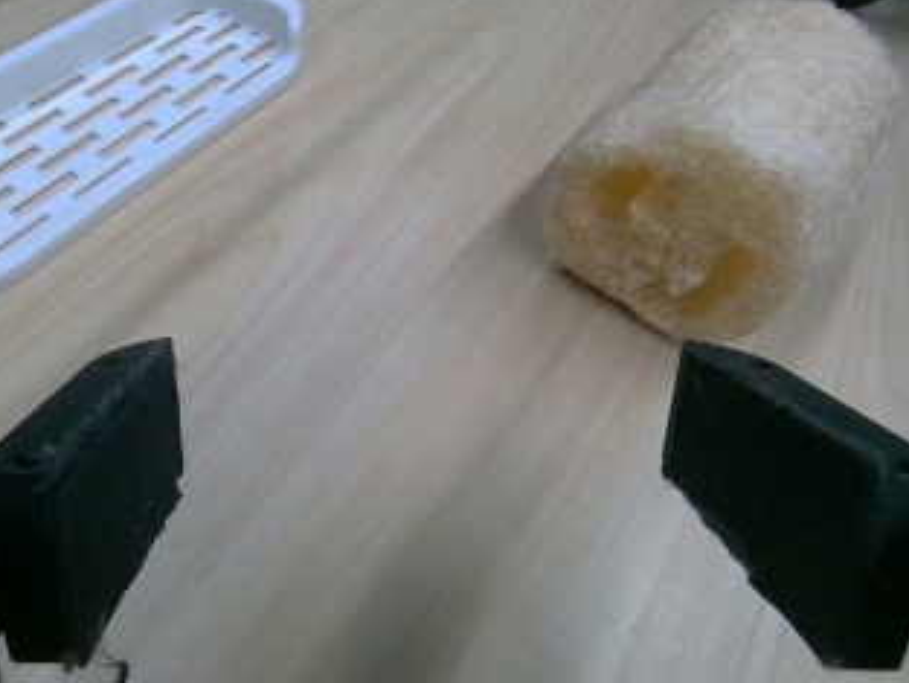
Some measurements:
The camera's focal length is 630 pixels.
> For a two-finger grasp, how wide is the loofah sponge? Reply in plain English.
The span of the loofah sponge from edge to edge is 6 cm.
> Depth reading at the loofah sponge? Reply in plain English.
The estimated depth of the loofah sponge from the camera is 13 cm.
